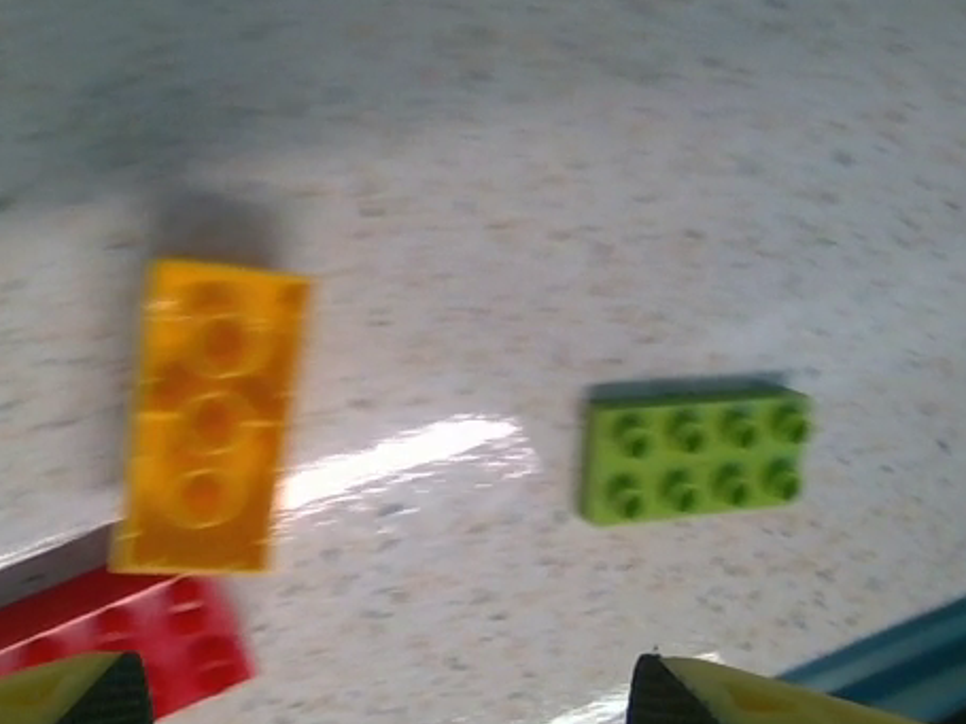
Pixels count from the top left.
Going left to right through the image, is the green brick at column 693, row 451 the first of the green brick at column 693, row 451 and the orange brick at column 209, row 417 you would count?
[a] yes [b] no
[b] no

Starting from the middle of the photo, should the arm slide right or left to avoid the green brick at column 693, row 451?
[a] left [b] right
[a] left

